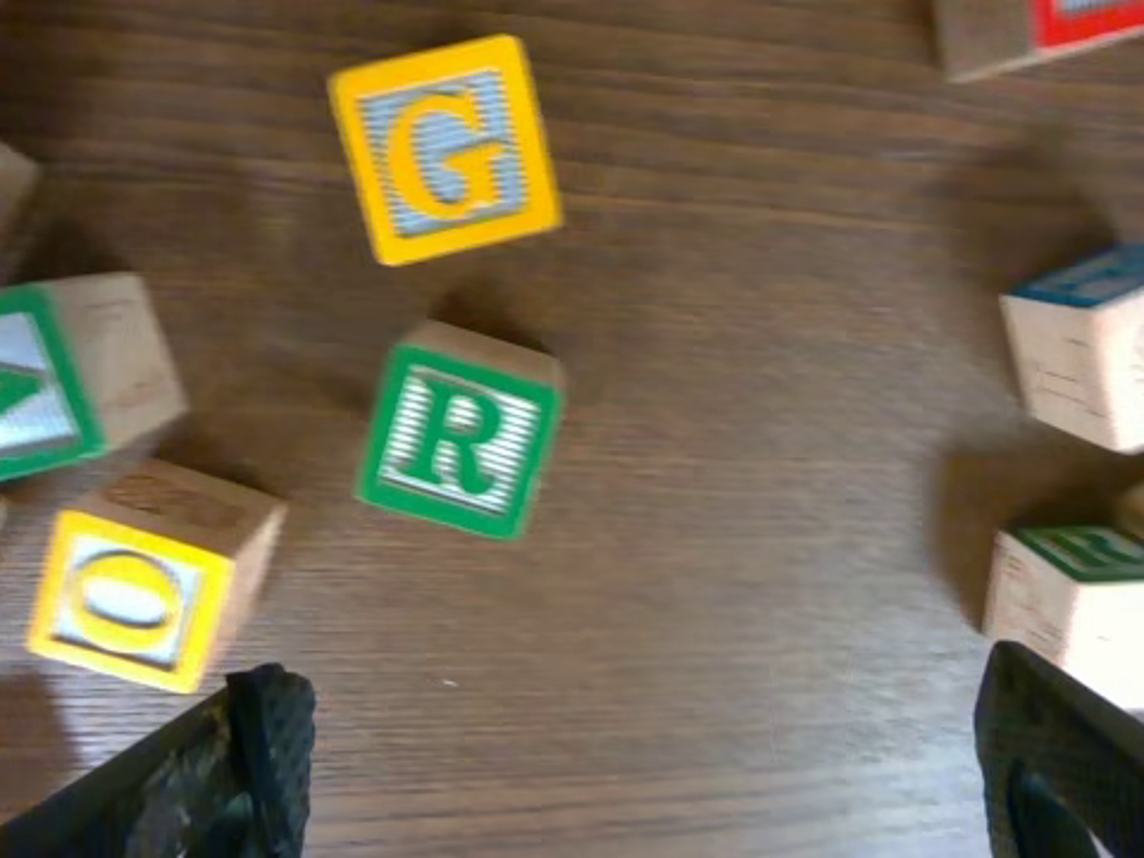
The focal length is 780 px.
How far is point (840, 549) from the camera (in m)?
0.182
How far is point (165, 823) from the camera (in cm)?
6.9
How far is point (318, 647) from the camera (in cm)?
17.8
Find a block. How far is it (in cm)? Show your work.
Location: (439, 120)
Endpoints: (424, 54), (468, 249)
Apparent size = √((468 - 424)² + (249 - 54)²) = 200 px
True size ≈ 3.0 cm
Depth = focal length · true size / apparent size = 780 · 3.0 / 200 = 11.7 cm
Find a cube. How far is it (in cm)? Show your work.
Location: (470, 394)
Endpoints: (379, 406), (546, 452)
Apparent size = √((546 - 379)² + (452 - 406)²) = 173 px
True size ≈ 3.0 cm
Depth = focal length · true size / apparent size = 780 · 3.0 / 173 = 13.5 cm
